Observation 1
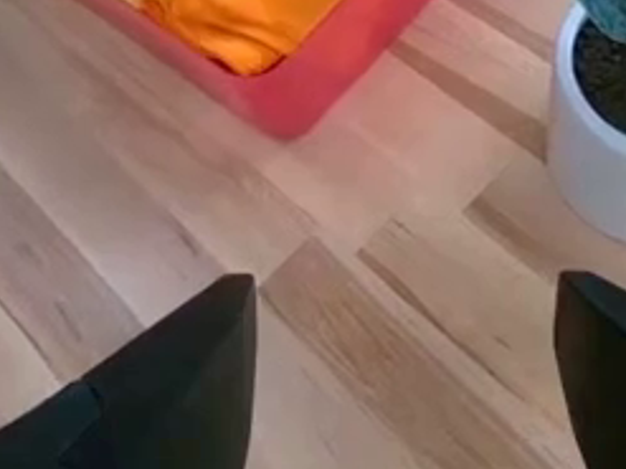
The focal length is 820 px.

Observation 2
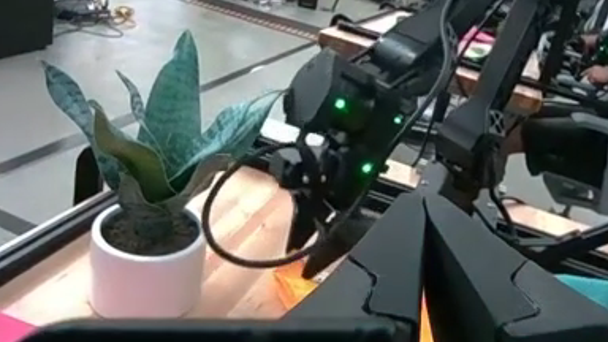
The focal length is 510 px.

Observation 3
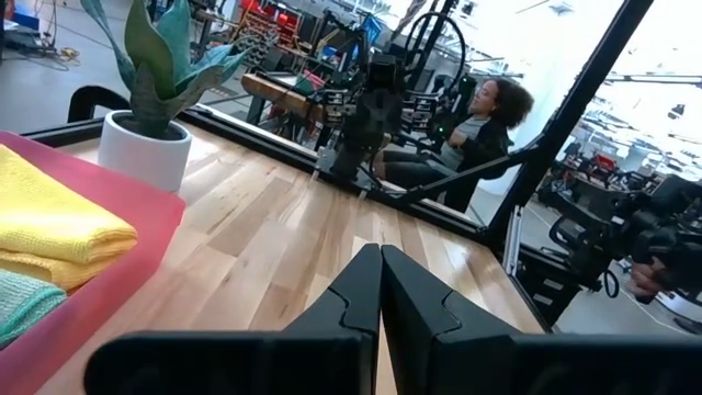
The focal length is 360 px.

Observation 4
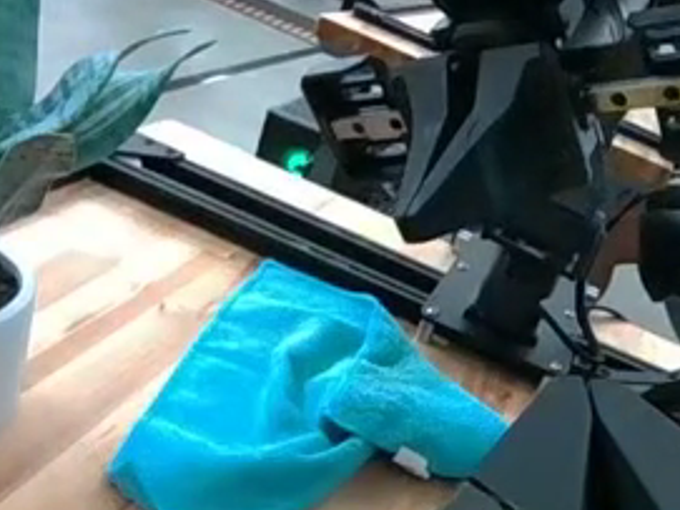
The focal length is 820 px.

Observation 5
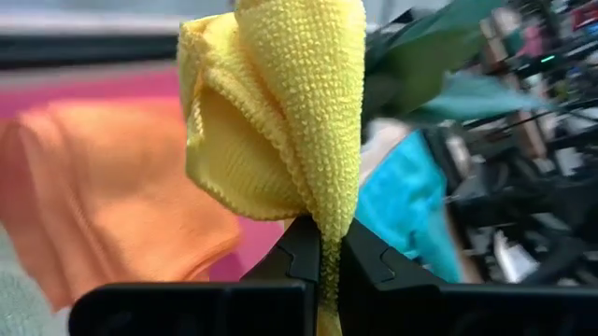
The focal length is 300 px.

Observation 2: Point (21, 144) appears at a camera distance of 250.8 cm.
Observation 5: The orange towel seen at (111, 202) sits 18.3 cm from the camera.
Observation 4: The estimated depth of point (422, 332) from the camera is 65.3 cm.
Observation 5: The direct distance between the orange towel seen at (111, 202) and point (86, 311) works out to 17.5 cm.
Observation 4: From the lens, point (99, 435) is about 47.2 cm away.
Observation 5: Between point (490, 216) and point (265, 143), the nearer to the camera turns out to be point (265, 143).
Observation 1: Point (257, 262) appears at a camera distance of 38.2 cm.
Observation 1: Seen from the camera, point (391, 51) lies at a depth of 41.4 cm.
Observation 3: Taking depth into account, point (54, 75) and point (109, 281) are 393.9 cm apart.
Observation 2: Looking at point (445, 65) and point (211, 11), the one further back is point (211, 11).
